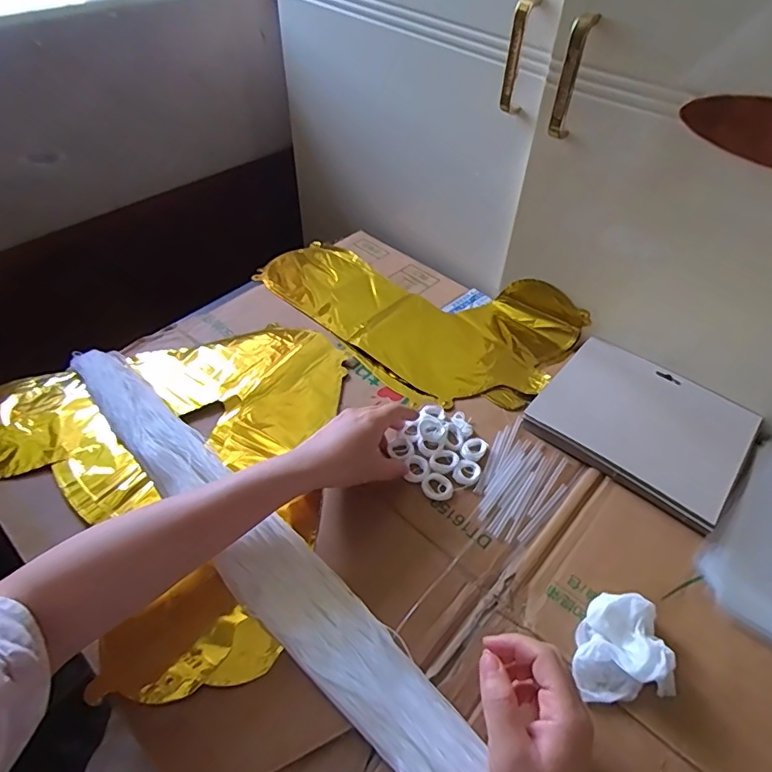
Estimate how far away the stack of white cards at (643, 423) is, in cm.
53.9
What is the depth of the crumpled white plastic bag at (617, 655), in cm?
38.9
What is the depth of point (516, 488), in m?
0.494
